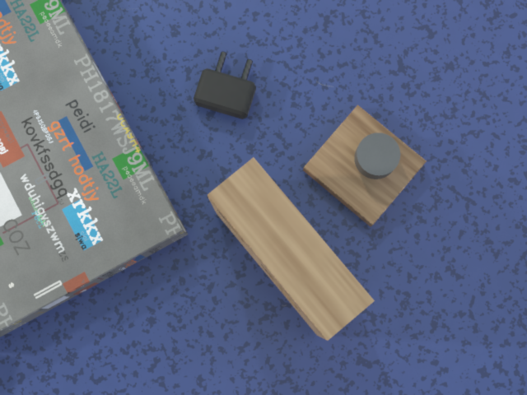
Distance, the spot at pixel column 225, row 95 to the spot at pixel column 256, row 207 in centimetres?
11 cm
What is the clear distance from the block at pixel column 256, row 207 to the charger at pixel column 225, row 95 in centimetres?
4 cm
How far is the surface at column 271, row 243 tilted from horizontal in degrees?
0 deg
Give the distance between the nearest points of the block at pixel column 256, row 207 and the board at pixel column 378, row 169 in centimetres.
3 cm
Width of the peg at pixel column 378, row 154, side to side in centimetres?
3 cm
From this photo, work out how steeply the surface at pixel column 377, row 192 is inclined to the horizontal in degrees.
0 deg
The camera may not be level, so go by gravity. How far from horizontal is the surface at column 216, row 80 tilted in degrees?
0 deg
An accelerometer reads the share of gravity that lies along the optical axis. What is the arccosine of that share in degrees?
8 deg
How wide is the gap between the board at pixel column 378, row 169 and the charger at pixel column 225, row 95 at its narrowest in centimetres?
5 cm
